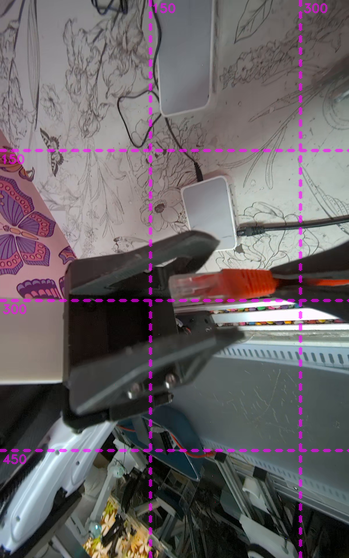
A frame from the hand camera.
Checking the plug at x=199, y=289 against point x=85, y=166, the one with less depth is the plug at x=199, y=289.
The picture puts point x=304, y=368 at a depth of 34.3 centimeters.
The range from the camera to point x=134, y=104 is 30.1 centimeters.
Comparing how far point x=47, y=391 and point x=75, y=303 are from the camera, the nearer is point x=75, y=303.
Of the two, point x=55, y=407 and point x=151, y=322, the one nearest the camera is point x=151, y=322.
